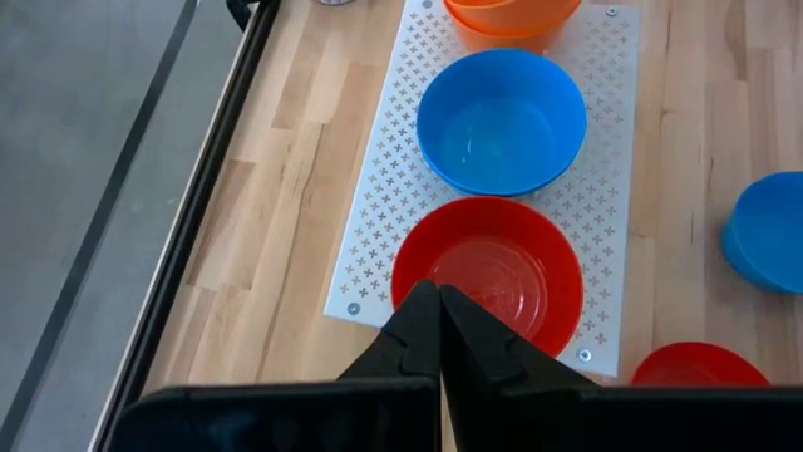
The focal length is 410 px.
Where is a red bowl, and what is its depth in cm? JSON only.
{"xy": [486, 246], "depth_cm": 29.2}
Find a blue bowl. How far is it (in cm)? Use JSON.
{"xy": [499, 123], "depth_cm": 33.2}
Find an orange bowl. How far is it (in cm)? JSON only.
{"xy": [503, 24], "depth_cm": 31.2}
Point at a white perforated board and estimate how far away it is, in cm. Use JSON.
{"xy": [584, 200], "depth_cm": 31.4}
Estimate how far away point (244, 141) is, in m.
0.548
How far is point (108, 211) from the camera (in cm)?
160.4
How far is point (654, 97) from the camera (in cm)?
47.1
